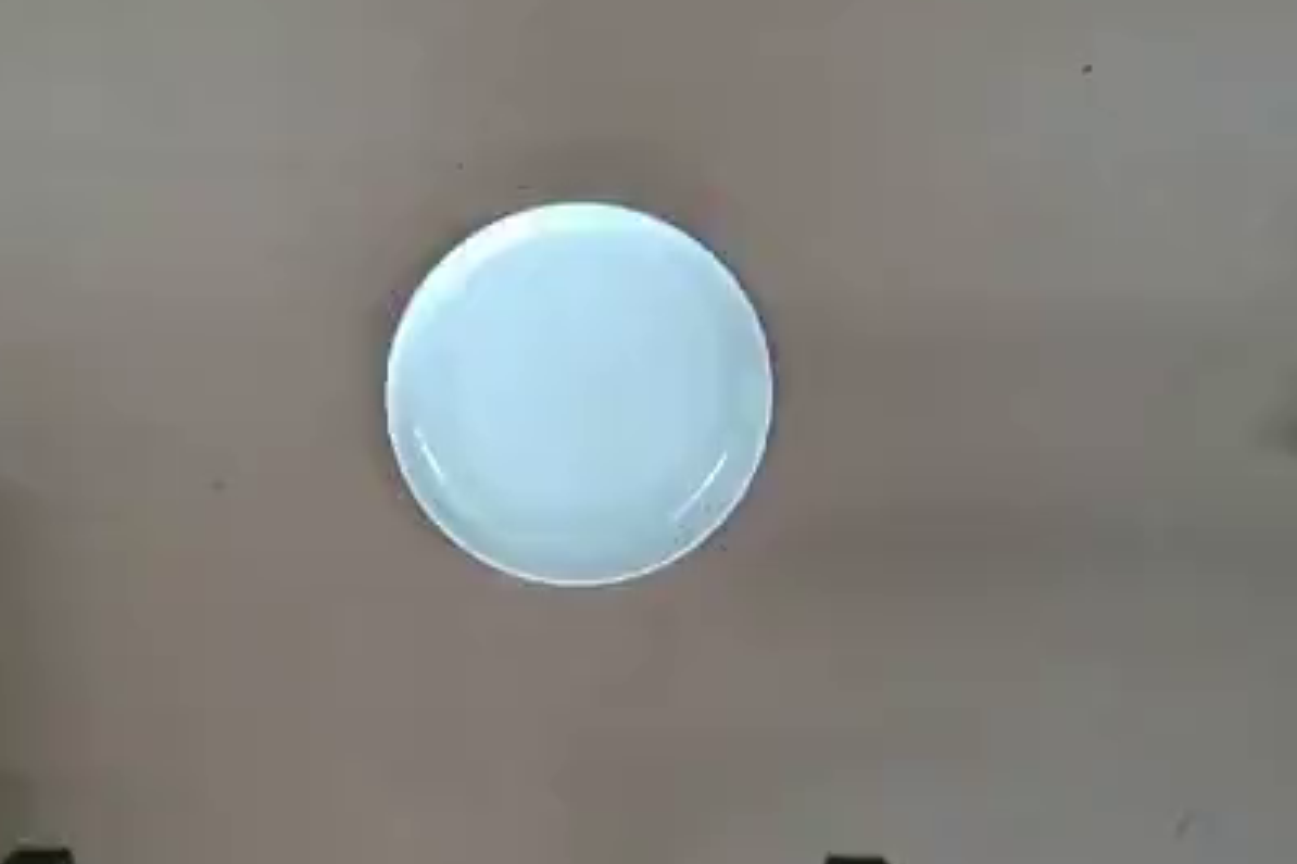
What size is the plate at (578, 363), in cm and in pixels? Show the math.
True size: about 18.4 cm
Opposite edges: (386, 394), (770, 394)
Size in the image = 770 - 386 = 384 px
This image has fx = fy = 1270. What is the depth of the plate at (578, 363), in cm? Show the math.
Depth = focal length * true size / size in the image = 1270 * 18.4 / 384 = 60.9 cm
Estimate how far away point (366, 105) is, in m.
0.596
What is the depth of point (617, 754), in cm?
66.2
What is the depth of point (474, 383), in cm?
61.2
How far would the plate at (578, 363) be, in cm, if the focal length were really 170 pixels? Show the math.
Depth = focal length * true size / size in the image = 170 * 18.4 / 384 = 8.1 cm
